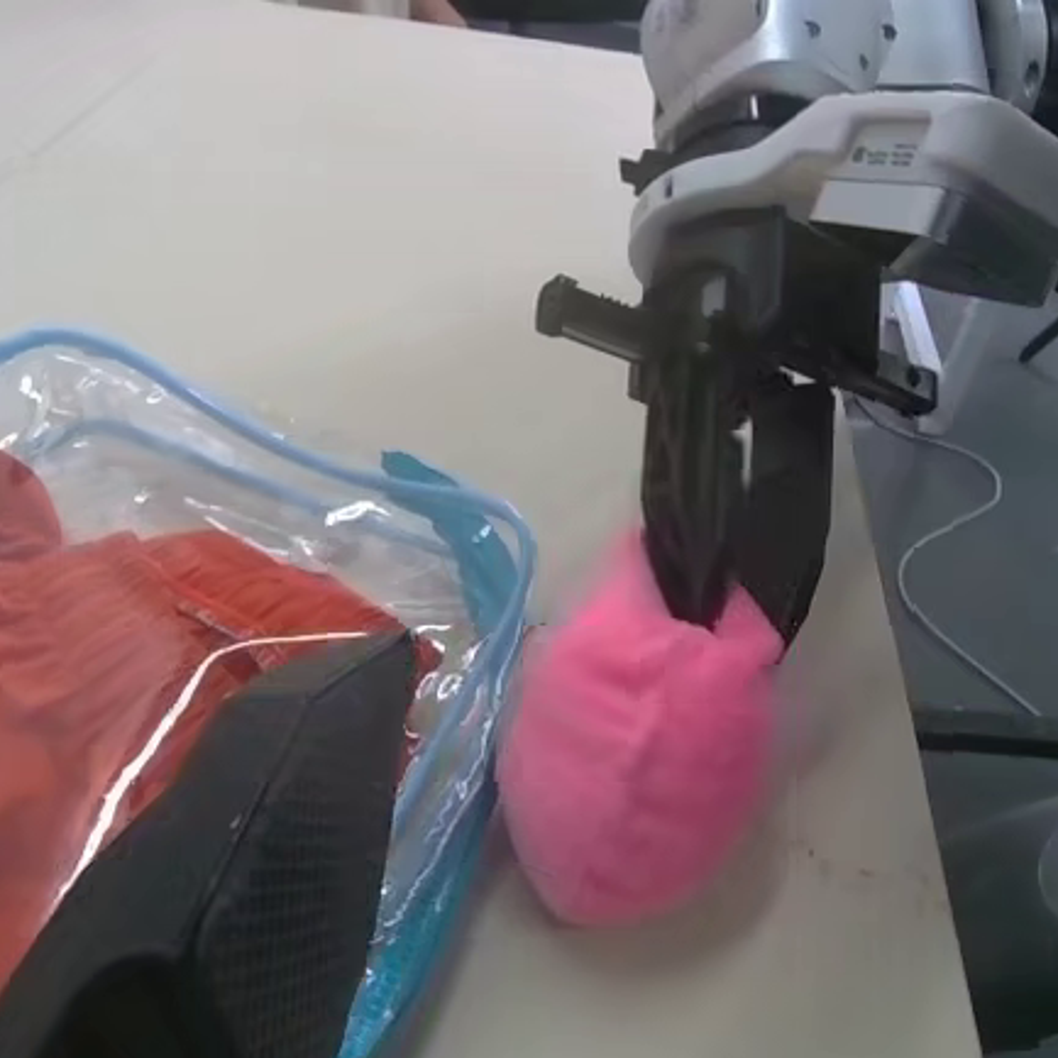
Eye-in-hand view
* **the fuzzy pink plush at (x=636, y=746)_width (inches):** 2.1
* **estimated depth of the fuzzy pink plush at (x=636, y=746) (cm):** 18.8
